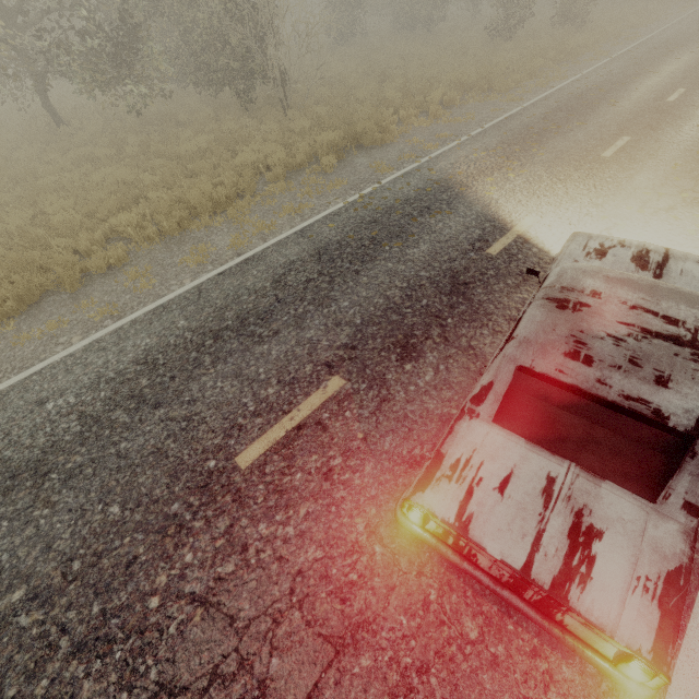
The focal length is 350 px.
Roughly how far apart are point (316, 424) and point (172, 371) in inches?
87.5

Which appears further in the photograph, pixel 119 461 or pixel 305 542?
pixel 119 461

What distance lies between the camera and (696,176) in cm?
705

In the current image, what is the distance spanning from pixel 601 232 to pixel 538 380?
4292 millimetres

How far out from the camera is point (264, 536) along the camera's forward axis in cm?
317

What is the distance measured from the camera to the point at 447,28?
945 inches

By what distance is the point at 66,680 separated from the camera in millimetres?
2609

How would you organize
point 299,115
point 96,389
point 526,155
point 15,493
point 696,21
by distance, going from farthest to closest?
point 696,21 > point 299,115 > point 526,155 > point 96,389 > point 15,493

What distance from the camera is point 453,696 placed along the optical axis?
2420 mm

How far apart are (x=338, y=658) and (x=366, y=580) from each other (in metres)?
0.53

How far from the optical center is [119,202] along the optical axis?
8844mm

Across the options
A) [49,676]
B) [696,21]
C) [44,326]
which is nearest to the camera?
[49,676]

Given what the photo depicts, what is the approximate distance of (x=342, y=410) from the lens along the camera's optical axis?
4004 mm

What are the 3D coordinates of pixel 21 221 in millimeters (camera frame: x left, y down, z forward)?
(7923, -3098, 8438)

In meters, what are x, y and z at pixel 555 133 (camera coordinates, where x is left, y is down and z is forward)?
(-5.45, -5.71, 9.25)

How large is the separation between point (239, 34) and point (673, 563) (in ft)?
56.9

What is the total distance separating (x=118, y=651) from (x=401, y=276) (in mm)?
5259

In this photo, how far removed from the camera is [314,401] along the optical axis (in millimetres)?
4113

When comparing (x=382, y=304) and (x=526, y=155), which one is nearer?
(x=382, y=304)

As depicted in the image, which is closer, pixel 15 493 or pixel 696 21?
pixel 15 493

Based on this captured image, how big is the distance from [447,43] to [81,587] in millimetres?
27960

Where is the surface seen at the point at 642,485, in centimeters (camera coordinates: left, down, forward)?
(-196, 91, 233)

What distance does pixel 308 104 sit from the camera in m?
12.7
